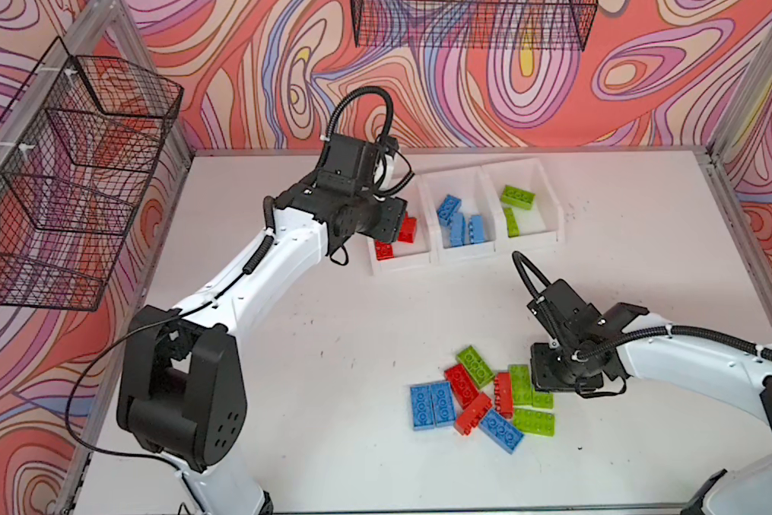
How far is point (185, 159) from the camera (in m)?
1.245
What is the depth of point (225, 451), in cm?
50.1
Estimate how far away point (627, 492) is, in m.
0.818
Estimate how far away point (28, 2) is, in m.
0.791
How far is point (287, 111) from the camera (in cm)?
120.5
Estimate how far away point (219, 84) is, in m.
1.142
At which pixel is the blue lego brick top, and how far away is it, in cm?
(448, 205), 110.6 cm
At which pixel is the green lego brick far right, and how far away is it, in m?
(513, 196), 1.130 m
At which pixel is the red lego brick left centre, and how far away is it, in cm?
(409, 225), 109.4 cm
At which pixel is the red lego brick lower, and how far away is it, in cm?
(465, 422), 83.9 cm
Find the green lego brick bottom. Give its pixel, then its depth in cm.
(528, 422), 85.1 cm
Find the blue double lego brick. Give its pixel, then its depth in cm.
(434, 405), 89.1 cm
